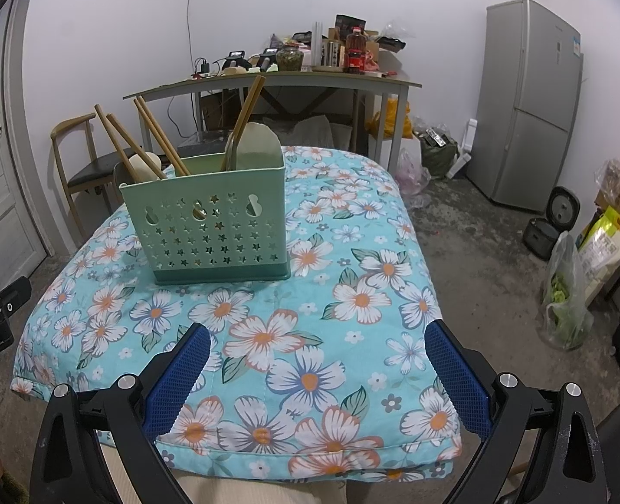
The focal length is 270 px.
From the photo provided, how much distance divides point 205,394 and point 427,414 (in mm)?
196

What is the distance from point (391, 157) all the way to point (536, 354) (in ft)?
3.093

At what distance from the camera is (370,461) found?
0.561 ft

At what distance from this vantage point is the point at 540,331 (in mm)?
742

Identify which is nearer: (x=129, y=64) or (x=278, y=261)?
(x=278, y=261)

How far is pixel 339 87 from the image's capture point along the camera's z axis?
2.527ft

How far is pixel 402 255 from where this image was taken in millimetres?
341

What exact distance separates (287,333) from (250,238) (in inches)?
4.17

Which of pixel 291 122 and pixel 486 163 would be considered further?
pixel 486 163

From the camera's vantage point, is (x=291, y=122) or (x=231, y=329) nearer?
(x=231, y=329)

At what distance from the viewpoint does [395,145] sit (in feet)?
2.855

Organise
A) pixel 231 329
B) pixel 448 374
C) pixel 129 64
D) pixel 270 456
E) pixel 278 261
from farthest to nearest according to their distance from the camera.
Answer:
pixel 129 64
pixel 278 261
pixel 231 329
pixel 270 456
pixel 448 374

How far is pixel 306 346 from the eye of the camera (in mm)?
239

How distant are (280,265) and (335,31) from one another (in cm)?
174.2

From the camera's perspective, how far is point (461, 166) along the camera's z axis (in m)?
1.772

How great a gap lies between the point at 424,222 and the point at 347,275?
1.194m

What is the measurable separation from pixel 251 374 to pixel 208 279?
0.136 meters

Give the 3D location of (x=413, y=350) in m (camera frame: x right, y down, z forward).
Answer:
(0.101, 0.097, 0.235)

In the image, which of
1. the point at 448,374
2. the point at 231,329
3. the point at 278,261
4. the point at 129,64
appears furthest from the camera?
the point at 129,64

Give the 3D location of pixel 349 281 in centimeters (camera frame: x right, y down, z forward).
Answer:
(4.5, 3.5, 30.8)

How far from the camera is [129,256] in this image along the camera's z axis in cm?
33.6

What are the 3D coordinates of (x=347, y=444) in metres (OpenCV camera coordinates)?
(0.030, 0.159, 0.177)

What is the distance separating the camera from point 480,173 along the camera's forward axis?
1.669m
